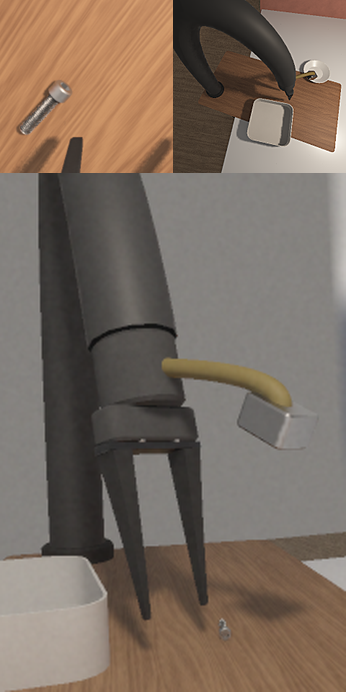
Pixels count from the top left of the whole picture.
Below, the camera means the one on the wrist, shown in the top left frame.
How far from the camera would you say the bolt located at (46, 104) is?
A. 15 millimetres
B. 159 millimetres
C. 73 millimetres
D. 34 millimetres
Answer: B. 159 millimetres
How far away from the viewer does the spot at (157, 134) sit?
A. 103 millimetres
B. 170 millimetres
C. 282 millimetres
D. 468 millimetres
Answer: B. 170 millimetres
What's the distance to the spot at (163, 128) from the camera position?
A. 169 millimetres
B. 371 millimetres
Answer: A. 169 millimetres
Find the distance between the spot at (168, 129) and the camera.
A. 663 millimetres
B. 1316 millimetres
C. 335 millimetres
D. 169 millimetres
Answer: D. 169 millimetres
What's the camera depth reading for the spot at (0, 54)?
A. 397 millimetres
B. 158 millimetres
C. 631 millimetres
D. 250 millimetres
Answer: B. 158 millimetres
